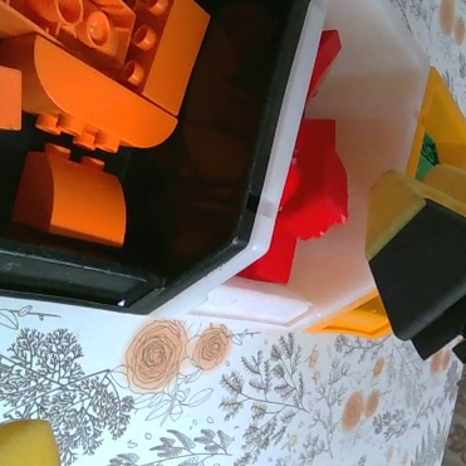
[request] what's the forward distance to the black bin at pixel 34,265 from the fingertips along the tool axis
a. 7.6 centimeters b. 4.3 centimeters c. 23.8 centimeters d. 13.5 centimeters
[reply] a
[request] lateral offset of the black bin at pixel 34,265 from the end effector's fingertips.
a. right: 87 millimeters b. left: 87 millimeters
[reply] b
